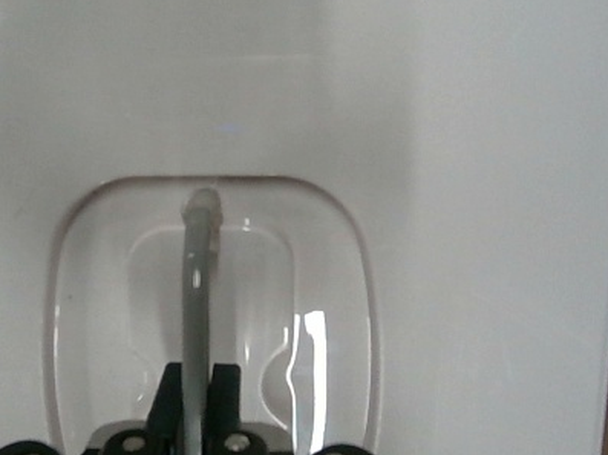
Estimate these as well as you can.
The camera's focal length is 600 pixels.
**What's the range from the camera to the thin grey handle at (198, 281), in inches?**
Roughly 6.2in.

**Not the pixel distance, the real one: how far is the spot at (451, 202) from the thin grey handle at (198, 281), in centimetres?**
~7.0cm

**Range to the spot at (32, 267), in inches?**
That's 6.4in.

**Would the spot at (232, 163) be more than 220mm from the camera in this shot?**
Nope

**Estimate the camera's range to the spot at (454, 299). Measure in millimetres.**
About 169mm.

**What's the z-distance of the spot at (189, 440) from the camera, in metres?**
Depth: 0.136m.

